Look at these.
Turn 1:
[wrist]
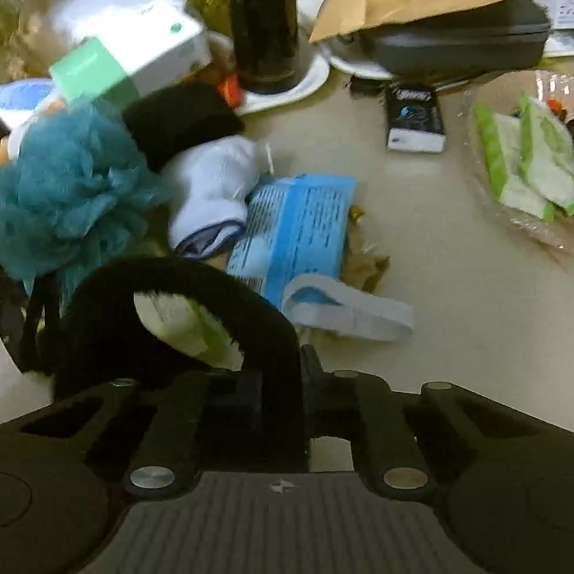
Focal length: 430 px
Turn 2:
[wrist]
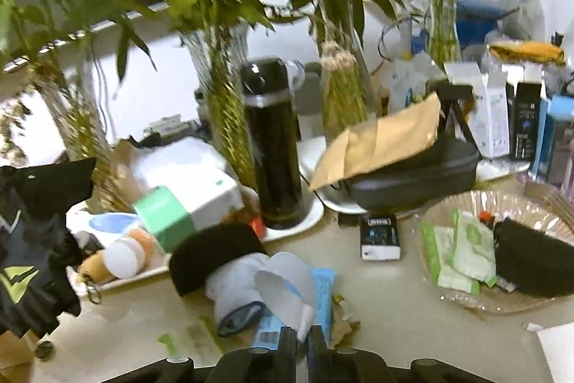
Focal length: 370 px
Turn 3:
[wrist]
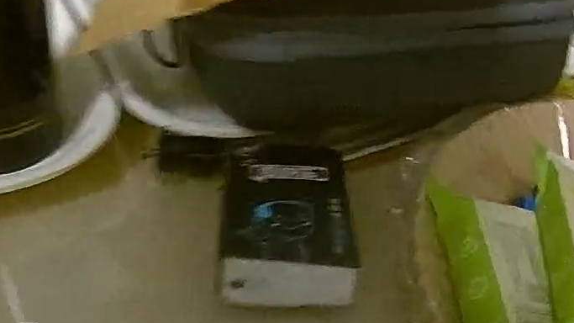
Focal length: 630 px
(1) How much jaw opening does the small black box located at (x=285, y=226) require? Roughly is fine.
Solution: 5 cm
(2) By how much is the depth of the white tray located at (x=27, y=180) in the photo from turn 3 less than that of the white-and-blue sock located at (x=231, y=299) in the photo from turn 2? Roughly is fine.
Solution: 12 cm
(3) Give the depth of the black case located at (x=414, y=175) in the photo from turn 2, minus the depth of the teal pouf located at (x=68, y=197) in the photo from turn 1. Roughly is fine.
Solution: 25 cm
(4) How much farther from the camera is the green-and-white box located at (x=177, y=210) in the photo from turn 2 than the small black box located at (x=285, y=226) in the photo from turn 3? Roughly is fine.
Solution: 22 cm
